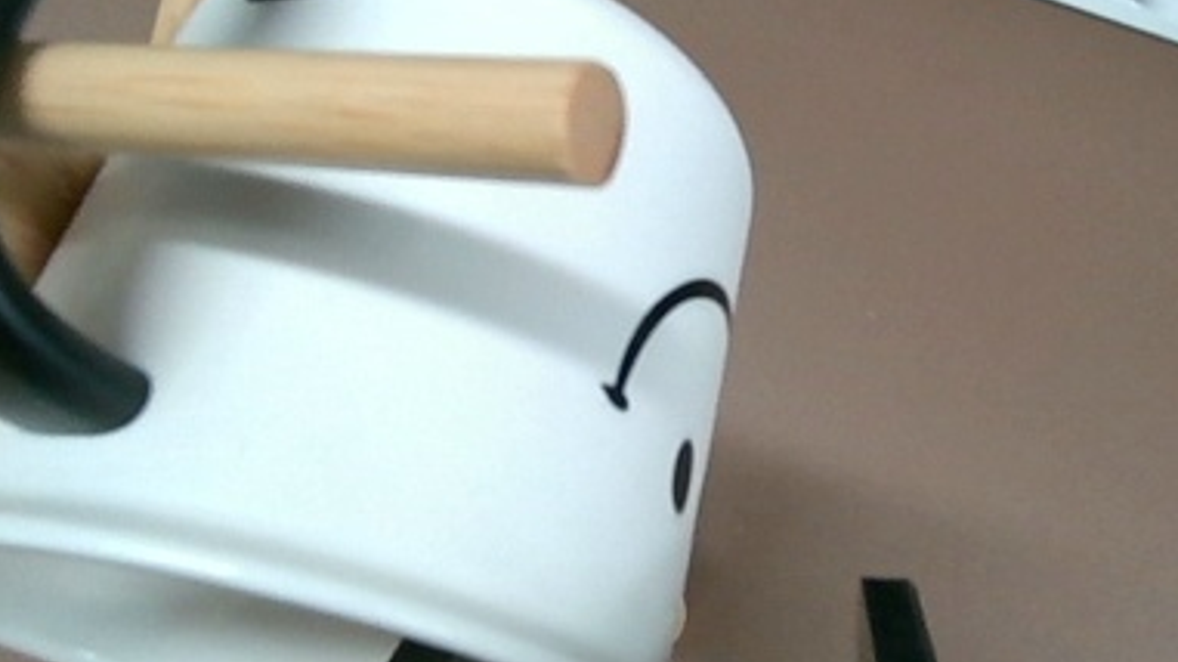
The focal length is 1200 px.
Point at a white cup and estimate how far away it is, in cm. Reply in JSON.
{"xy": [425, 419], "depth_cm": 12.1}
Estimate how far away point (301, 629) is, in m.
0.182
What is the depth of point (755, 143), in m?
0.451
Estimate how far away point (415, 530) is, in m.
0.117
